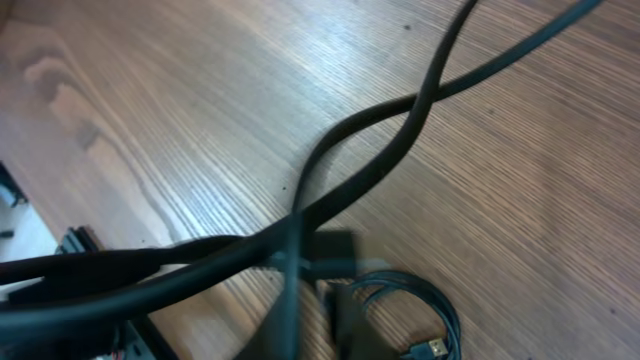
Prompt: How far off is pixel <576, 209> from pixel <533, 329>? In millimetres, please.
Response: 99

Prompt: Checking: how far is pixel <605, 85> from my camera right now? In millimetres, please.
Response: 243

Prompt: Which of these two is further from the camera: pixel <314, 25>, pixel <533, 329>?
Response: pixel <314, 25>

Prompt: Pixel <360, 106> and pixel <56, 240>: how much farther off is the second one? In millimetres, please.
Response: 172

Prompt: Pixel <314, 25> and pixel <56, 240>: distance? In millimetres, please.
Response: 490

